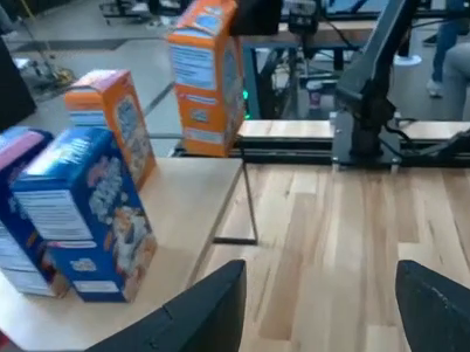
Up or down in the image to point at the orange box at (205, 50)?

Up

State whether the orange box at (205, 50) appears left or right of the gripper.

Left

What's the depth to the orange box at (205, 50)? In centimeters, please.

About 30.2 cm

